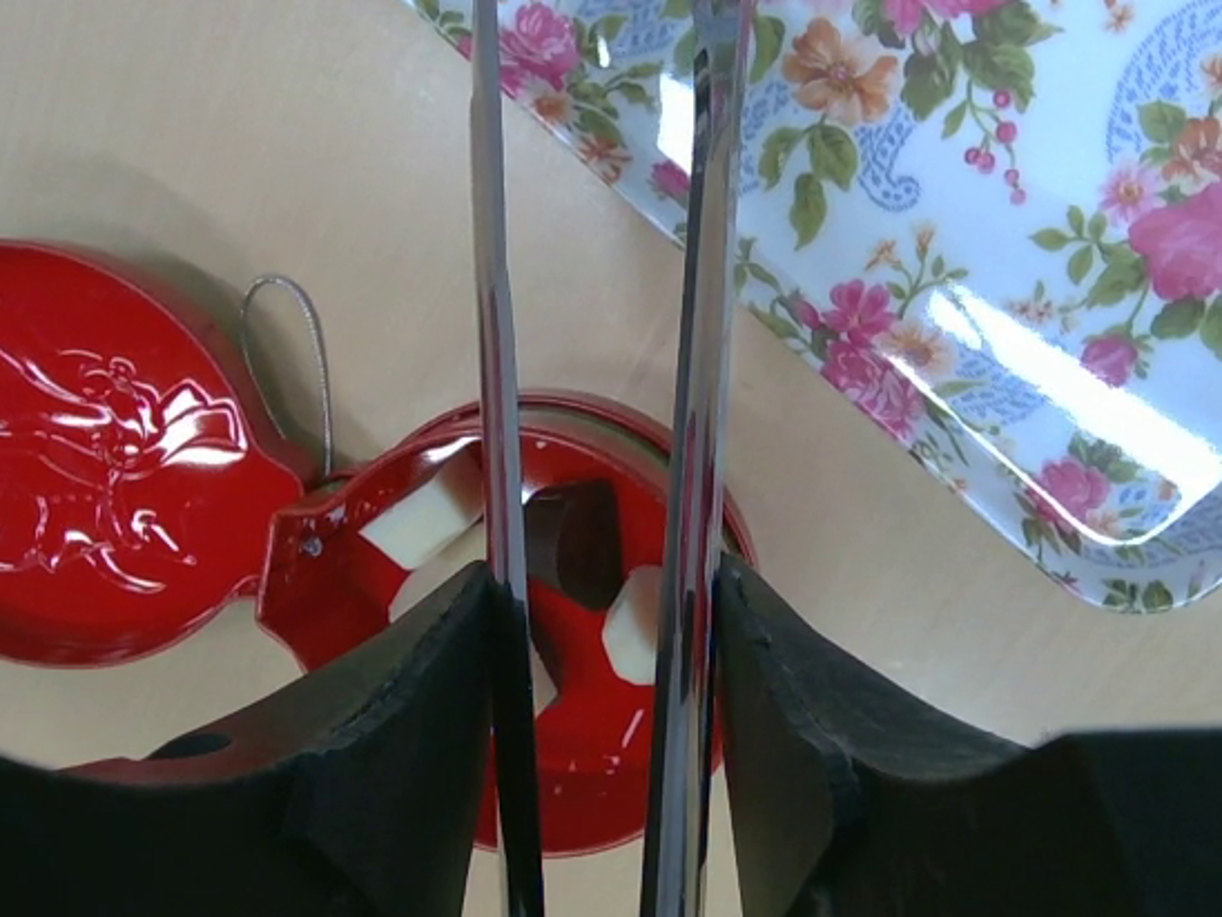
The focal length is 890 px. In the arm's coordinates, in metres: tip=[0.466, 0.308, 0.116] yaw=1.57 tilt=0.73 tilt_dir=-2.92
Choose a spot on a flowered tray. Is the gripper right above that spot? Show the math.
Flowered tray: pixel (1042, 226)
Where the gripper would land: (673, 494)
Offset right in the image ≈ 0.082 m
Offset up in the image ≈ 0.062 m
Image right, in the arm's axes = (cos(yaw), sin(yaw)) = (cos(1.57), sin(1.57)) = (0.001, 1.000)
Image up, in the arm's axes = (-sin(yaw), cos(yaw)) = (-1.000, 0.001)
Move = offset right × image right + offset up × image up = 0.082 × (0.001, 1.000) + 0.062 × (-1.000, 0.001) = (-0.062, 0.082) m
New position = tip + move = (0.466, 0.308) + (-0.062, 0.082) = (0.404, 0.390) m
Distance to move = √((-0.062)² + 0.082²) = 0.103 m
Lined up (within 0.02 m)? 0.103 ≥ 0.02, so no
